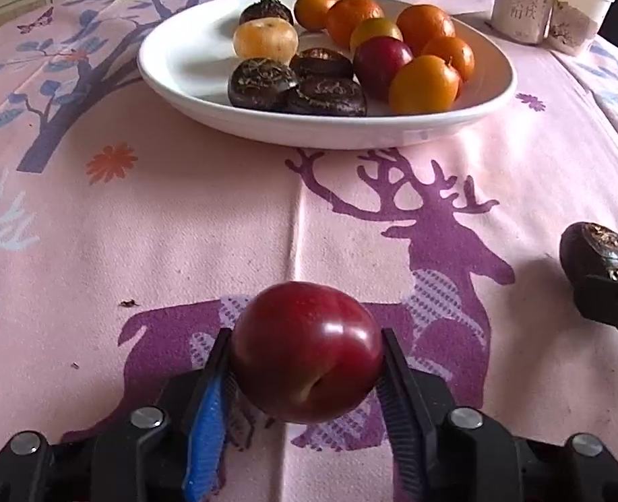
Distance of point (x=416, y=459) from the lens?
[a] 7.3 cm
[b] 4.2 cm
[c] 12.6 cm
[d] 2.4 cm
a
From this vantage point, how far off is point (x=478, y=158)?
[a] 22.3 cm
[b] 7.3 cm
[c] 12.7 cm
a
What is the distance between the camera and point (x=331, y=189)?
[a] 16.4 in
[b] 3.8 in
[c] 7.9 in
c
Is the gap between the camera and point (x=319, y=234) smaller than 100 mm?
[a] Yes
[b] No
b
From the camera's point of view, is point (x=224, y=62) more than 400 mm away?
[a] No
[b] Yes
a
